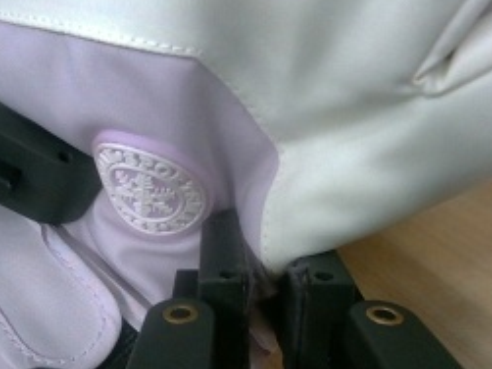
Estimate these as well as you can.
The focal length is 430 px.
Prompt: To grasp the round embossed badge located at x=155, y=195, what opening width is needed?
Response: About 2.1 cm, judging by the image.

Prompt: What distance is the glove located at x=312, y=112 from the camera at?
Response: Roughly 7.4 cm from the viewpoint.

